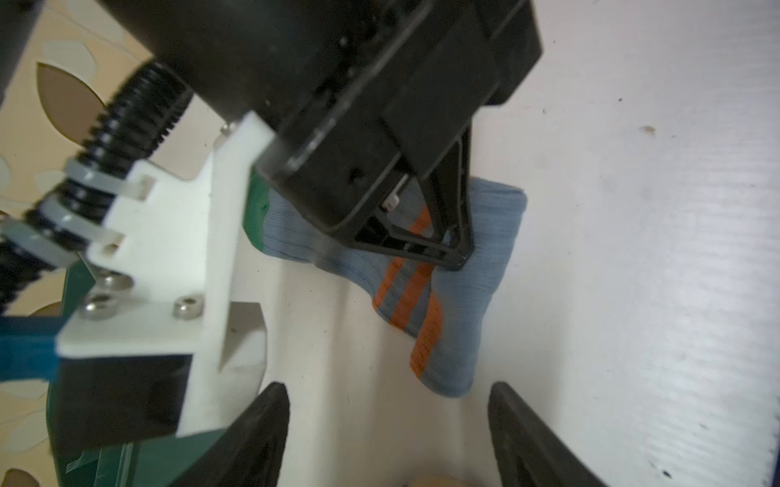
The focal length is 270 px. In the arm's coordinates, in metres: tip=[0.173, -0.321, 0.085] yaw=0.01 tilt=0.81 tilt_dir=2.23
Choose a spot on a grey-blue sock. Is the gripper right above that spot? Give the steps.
Grey-blue sock: pixel (460, 321)
Where the gripper would land: (439, 365)
Offset right in the image ≈ 0.010 m
Offset up in the image ≈ 0.021 m
Image right, in the arm's axes = (cos(yaw), sin(yaw)) = (cos(0.01), sin(0.01)) = (1.000, 0.010)
Image up, in the arm's axes = (-sin(yaw), cos(yaw)) = (-0.010, 1.000)
Move = offset right * image right + offset up * image up = 0.010 * (1.000, 0.010) + 0.021 * (-0.010, 1.000) = (0.010, 0.021) m
New position = tip + move = (0.173, -0.321) + (0.010, 0.021) = (0.183, -0.300) m
Length of the move = sqrt(0.010^2 + 0.021^2) = 0.023 m
Lined up (within 0.02 m)? 0.023 >= 0.02, so no
